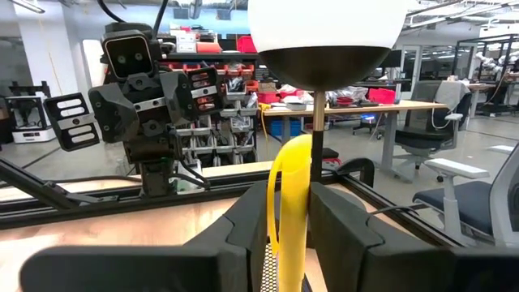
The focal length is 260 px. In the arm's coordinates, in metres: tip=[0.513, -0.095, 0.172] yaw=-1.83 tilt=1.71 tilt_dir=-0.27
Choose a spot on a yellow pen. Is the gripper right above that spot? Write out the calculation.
Yellow pen: pixel (289, 199)
Going straight down, the gripper lands at: (286, 191)
Gap right in the image ~ 0.001 m
Gap up in the image ~ -0.001 m
Image right, in the arm's axes = (cos(yaw), sin(yaw)) = (cos(-1.83), sin(-1.83)) = (-0.256, -0.967)
Image up, in the arm's axes = (-sin(yaw), cos(yaw)) = (0.967, -0.256)
Move = gap right * image right + gap up * image up = 0.001 * (-0.256, -0.967) + (-0.001) * (0.967, -0.256) = (-0.001, -0.001) m
Target = tip + move = (0.513, -0.095) + (-0.001, -0.001) = (0.512, -0.096) m
Distance to move = sqrt((-0.001)**2 + (-0.001)**2) = 0.001 m
Lined up (within 0.02 m)? 0.001 < 0.02, so yes
